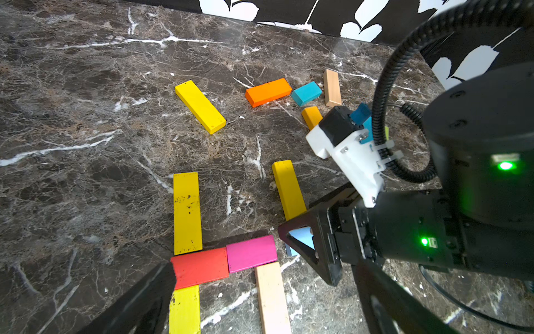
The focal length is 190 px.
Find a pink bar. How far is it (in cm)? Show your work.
Location: (253, 253)
Opposite edges: (227, 259), (275, 248)
Size in pixels = sqrt((275 - 227)**2 + (259 - 248)**2) = 49 px
Physical size ~ 5.9 cm
Distance = focal length * physical size / size in pixels = 190 * 5.9 / 49 = 22.9 cm
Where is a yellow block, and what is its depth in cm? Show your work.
Location: (197, 102)
Opposite edges: (181, 84), (219, 129)
Size in pixels = sqrt((219 - 181)**2 + (129 - 84)**2) = 59 px
Physical size ~ 9.4 cm
Distance = focal length * physical size / size in pixels = 190 * 9.4 / 59 = 30.3 cm
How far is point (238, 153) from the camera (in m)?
0.29
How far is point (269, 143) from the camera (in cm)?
31.4
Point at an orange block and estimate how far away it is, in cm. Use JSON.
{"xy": [275, 89], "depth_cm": 35.0}
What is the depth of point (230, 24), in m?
0.41
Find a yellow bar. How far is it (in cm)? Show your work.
Location: (292, 199)
Opposite edges: (278, 192), (299, 186)
Size in pixels = sqrt((299 - 278)**2 + (192 - 186)**2) = 22 px
Physical size ~ 3.3 cm
Distance = focal length * physical size / size in pixels = 190 * 3.3 / 22 = 28.5 cm
